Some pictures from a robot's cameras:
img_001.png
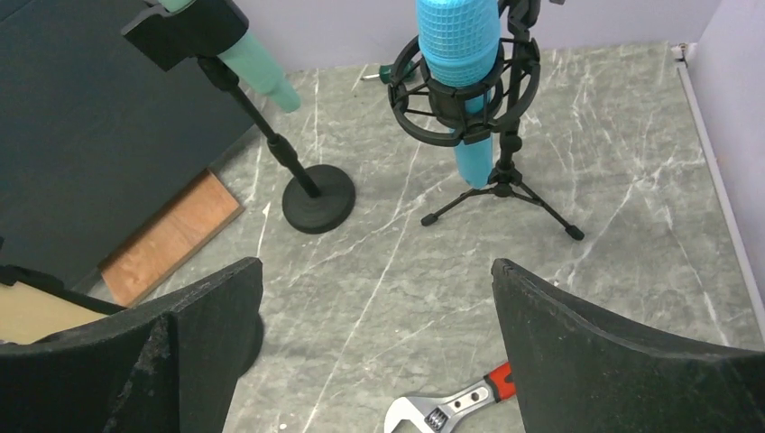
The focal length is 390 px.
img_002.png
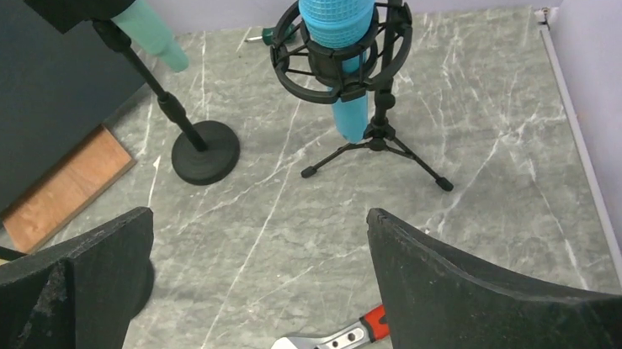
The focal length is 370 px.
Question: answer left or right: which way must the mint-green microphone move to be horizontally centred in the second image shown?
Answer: Right

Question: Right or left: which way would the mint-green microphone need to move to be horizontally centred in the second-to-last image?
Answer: Right

